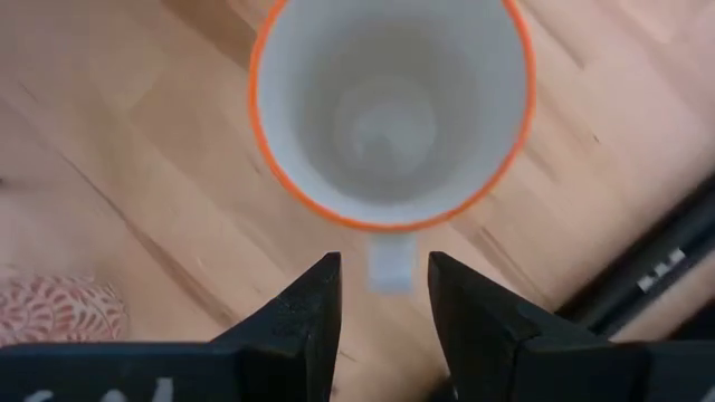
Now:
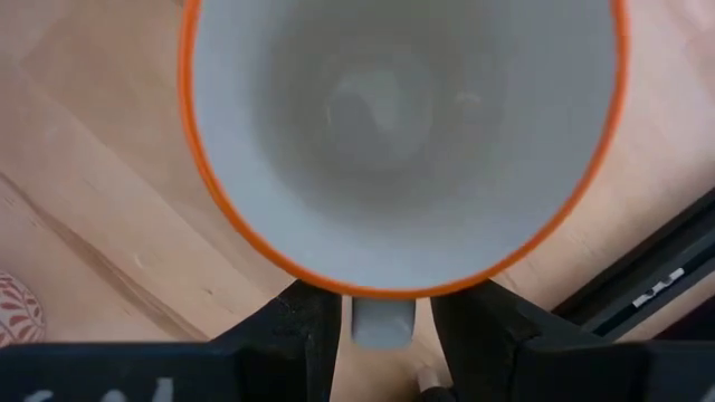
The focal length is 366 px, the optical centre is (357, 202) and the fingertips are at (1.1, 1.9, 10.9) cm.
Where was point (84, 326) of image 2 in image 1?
[158, 324]
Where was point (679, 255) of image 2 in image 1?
[679, 234]
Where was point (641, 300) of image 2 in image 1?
[648, 283]
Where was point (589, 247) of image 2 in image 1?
[593, 239]
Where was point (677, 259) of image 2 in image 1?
[677, 238]
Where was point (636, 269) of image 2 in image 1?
[639, 254]
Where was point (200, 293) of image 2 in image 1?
[250, 291]
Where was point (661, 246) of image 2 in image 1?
[665, 229]
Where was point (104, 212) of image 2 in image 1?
[178, 226]
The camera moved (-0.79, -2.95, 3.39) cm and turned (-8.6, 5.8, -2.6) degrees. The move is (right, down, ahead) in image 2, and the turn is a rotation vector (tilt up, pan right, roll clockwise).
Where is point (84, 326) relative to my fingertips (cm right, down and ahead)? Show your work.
Match in image 1: (158, 324)
Lens distortion: small
With the camera's turn undone = (158, 324) rotated by (8.6, -5.8, 2.6) degrees = (111, 261)
Parallax in y = 261 − 326 = -65 px
Pixels from centre = 261 − 202 = 59 px
Depth = (focal length × move down − pixels from centre × move ahead) / parallax = (366 × (-2.95) − 59 × 3.39) / (-65) = (-1079.7 − 200.01) / (-65) = -1279.71 / (-65) = 19.7 cm
Right of the camera ≈ -14.9 cm
Down from the camera ≈ 6.8 cm
Offset = (right, down, depth) − fingertips = (-14.9, 6.8, 19.7) − (1.1, 1.9, 10.9) = (-16.0, 4.9, 8.8) cm
Between the fingers? no
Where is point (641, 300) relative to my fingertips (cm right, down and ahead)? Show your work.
Match in image 1: (648, 283)
Lens distortion: small
With the camera's turn undone = (648, 283) rotated by (8.6, -5.8, 2.6) degrees = (584, 234)
Parallax in y = 234 − 300 = -66 px
Pixels from centre = 234 − 202 = 32 px
Depth = (focal length × move down − pixels from centre × move ahead) / parallax = (366 × (-2.95) − 32 × 3.39) / (-66) = (-1079.7 − 108.48) / (-66) = -1188.18 / (-66) = 18.0 cm
Right of the camera ≈ 14.2 cm
Down from the camera ≈ 4.9 cm
Offset = (right, down, depth) − fingertips = (14.2, 4.9, 18.0) − (1.1, 1.9, 10.9) = (13.1, 3.0, 7.1) cm
Between the fingers? no
